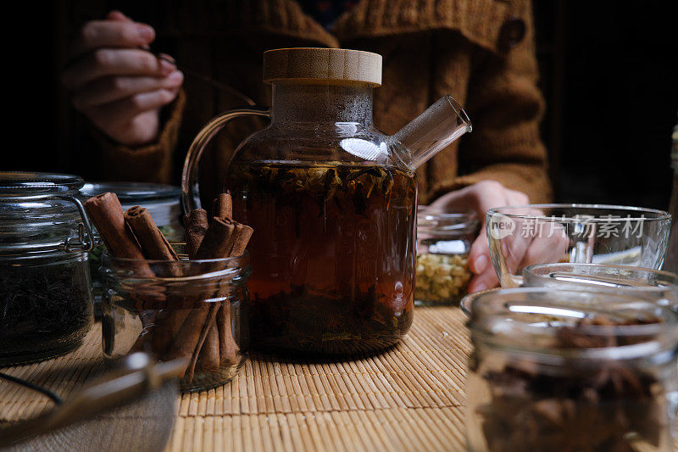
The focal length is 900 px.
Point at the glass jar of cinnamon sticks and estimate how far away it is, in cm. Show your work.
Location: (176, 289)
Opposite edges: (110, 192), (230, 377)
Span in the image = sqrt((230 - 110)**2 + (377 - 192)**2) = 221 px
Actual span ~ 11.8 cm
Distance = focal length * actual span / span in the image = 900 * 11.8 / 221 = 48.1 cm
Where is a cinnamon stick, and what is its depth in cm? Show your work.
Location: (203, 311)
Opposite edges: (186, 379), (222, 220)
Span in the image = sqrt((222 - 186)**2 + (379 - 220)**2) = 163 px
Actual span ~ 8.7 cm
Distance = focal length * actual span / span in the image = 900 * 8.7 / 163 = 48.0 cm
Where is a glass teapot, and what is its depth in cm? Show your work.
Location: (327, 203)
Opposite edges: (327, 48), (327, 354)
Span in the image = 354 - 48 = 306 px
Actual span ~ 17.7 cm
Distance = focal length * actual span / span in the image = 900 * 17.7 / 306 = 52.1 cm
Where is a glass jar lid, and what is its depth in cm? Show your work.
Location: (134, 192)
Opposite edges: (80, 189), (180, 194)
Span in the image = sqrt((180 - 80)**2 + (194 - 189)**2) = 100 px
Actual span ~ 7.2 cm
Distance = focal length * actual span / span in the image = 900 * 7.2 / 100 = 64.8 cm
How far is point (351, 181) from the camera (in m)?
0.513
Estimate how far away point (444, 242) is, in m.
0.681
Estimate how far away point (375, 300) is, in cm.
52.9
